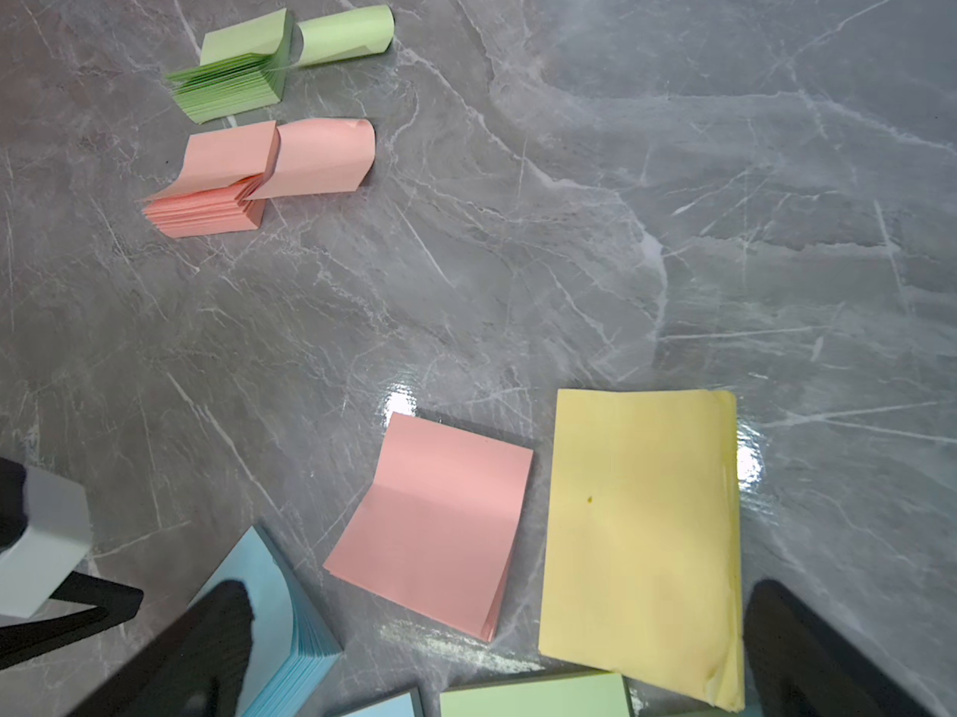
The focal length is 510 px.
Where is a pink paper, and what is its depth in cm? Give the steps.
Location: (425, 546)
Edges: (371, 486), (511, 547)
Size in pixels = sqrt((511 - 371)**2 + (547 - 486)**2) = 153 px
Actual size ~ 7.5 cm
Distance from the camera = focal length * actual size / size in pixels = 510 * 7.5 / 153 = 25.0 cm
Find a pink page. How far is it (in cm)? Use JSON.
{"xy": [233, 154], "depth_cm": 35.9}
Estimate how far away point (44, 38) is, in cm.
50.3
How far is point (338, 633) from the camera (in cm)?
24.4
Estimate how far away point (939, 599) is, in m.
0.185
